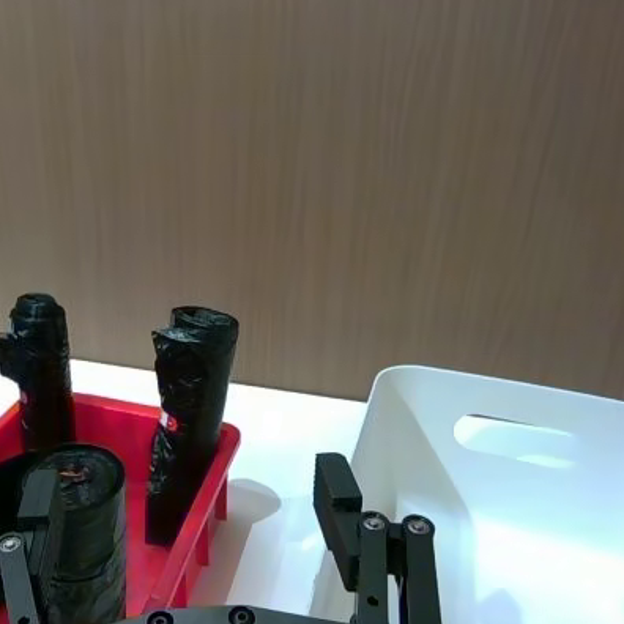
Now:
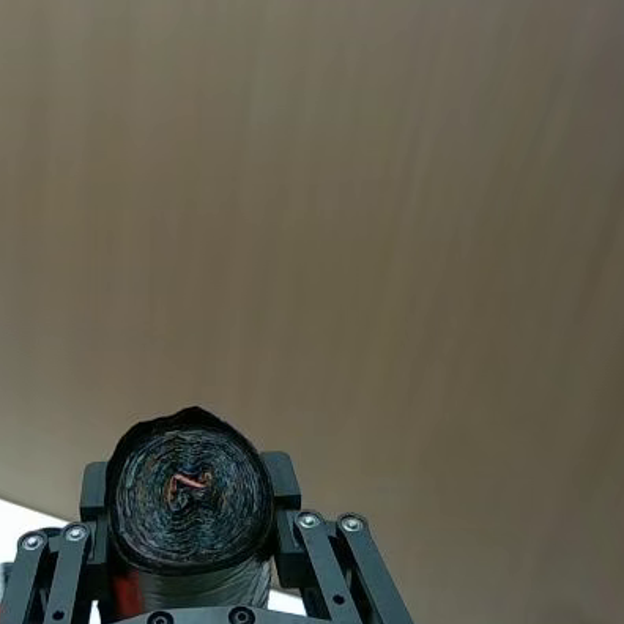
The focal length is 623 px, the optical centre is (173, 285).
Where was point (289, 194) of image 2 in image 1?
[346, 16]
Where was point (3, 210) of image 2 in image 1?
[85, 85]
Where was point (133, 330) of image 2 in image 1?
[215, 175]
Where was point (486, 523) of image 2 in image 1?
[560, 296]
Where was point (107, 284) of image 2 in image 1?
[188, 136]
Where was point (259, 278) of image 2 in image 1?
[326, 101]
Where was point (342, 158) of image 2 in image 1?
out of view
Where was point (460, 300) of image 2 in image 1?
[515, 85]
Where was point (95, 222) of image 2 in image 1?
[170, 80]
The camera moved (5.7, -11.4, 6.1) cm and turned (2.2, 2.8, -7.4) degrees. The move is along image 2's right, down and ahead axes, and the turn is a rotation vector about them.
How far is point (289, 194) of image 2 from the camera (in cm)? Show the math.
In image 1: (346, 16)
Lens distortion: small
Without the rotation = (346, 16) rotated by (-2.2, -2.8, 7.4) degrees = (342, 69)
Shift in y = 69 − 194 = -125 px
Pixels from centre = 69 − 285 = -216 px
Depth = (focal length × move down − pixels from centre × move ahead) ÷ shift = (623 × (-11.4) − (-216) × 6.1) ÷ (-125) = (-7102.2 − (-1317.6)) ÷ (-125) = -5784.6 ÷ (-125) = 46.3 cm
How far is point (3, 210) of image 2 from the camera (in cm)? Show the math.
In image 1: (85, 85)
Lens distortion: small
Without the rotation = (85, 85) rotated by (-2.2, -2.8, 7.4) degrees = (80, 98)
Shift in y = 98 − 210 = -112 px
Pixels from centre = 98 − 285 = -187 px
Depth = (focal length × move down − pixels from centre × move ahead) ÷ shift = (623 × (-11.4) − (-187) × 6.1) ÷ (-112) = (-7102.2 − (-1140.7)) ÷ (-112) = -5961.5 ÷ (-112) = 53.2 cm
